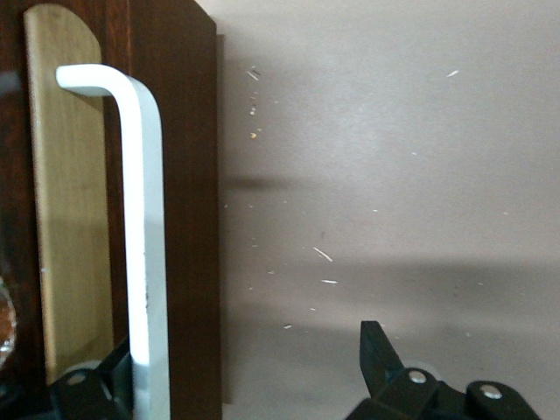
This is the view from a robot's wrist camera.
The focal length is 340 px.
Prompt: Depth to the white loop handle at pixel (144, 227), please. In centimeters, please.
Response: 11.9

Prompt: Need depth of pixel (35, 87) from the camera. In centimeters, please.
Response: 12.0

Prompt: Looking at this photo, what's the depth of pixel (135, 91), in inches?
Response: 4.7

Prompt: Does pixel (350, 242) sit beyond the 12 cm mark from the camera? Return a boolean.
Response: True

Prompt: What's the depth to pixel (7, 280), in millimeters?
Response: 119

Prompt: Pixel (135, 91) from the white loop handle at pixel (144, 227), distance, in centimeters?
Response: 4.8

